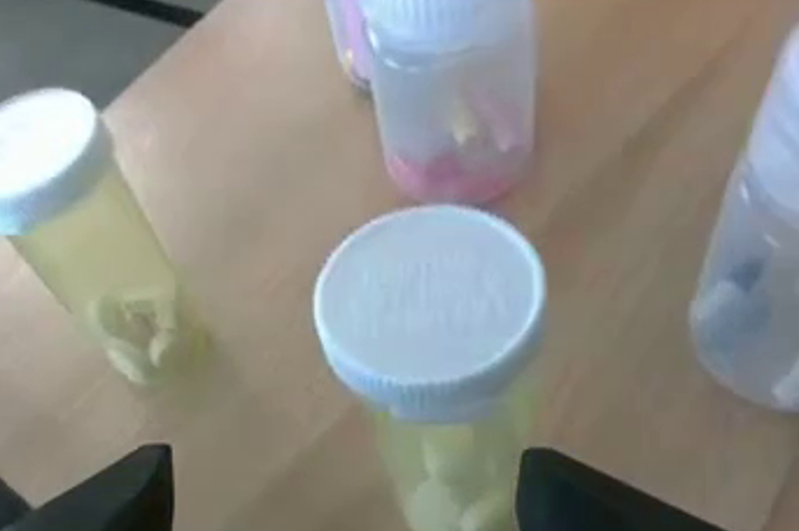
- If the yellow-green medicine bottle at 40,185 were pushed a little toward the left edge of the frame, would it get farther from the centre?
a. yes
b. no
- a. yes
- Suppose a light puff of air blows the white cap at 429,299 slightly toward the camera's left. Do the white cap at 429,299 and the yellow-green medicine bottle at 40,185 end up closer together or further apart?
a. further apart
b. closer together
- b. closer together
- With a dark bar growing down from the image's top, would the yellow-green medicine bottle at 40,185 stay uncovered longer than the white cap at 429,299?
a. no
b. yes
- a. no
